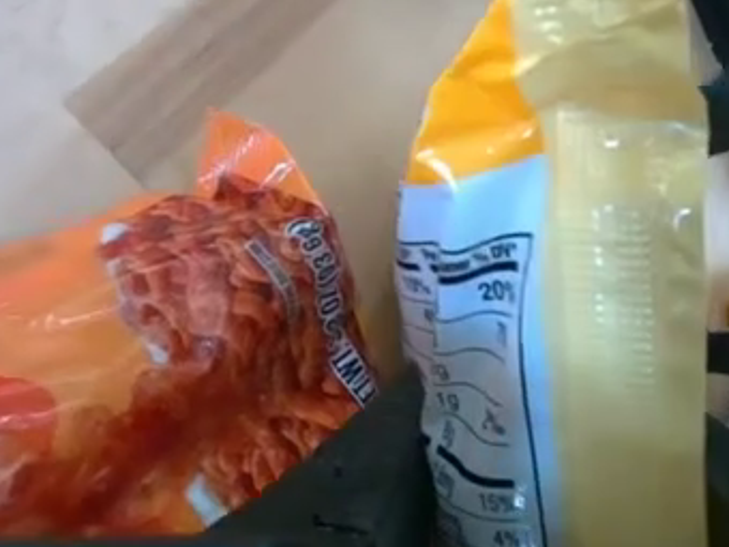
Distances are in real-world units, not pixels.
Now find how far pixel (644, 134) is from pixel (567, 153).
=> about 8 millimeters
Now find how far pixel (543, 299) is from pixel (519, 247).
=> about 6 millimeters
Now find how far pixel (637, 320) is from pixel (472, 462).
=> about 23 millimeters
distance from camera to pixel (91, 172)?
=> about 127 millimeters
Please verify whether the lens is less than 30 millimeters from pixel (567, 153).
=> no
please estimate depth for pixel (472, 462)
=> about 75 millimeters
Need depth of pixel (543, 299) from the camera.
=> about 70 millimeters
